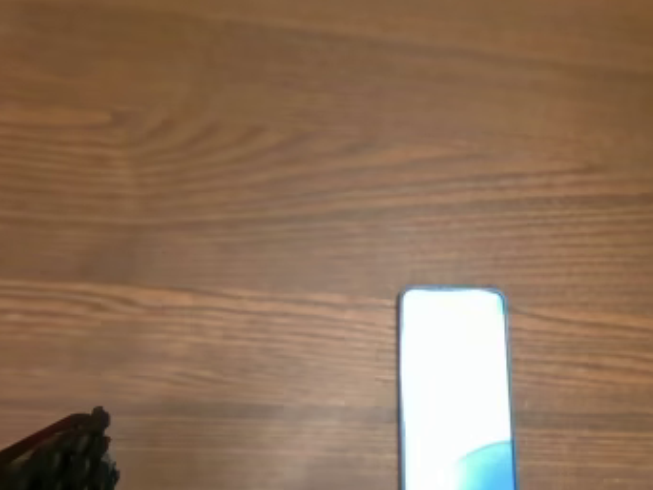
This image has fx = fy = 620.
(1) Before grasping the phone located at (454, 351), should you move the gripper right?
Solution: yep
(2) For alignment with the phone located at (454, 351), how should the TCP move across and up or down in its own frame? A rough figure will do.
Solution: right by 0.03 m, down by 0.18 m
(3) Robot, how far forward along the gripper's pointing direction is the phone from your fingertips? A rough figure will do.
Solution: 0.27 m
